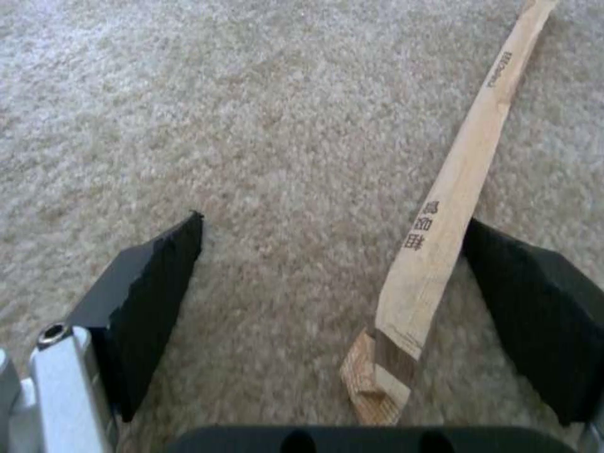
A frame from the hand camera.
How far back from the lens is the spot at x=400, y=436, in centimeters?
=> 4.7
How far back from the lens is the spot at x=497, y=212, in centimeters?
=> 12.5
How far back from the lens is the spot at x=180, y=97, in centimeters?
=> 17.7
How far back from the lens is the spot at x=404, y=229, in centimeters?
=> 12.3
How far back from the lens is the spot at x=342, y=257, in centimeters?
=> 11.7
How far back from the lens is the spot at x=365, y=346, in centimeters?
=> 9.4
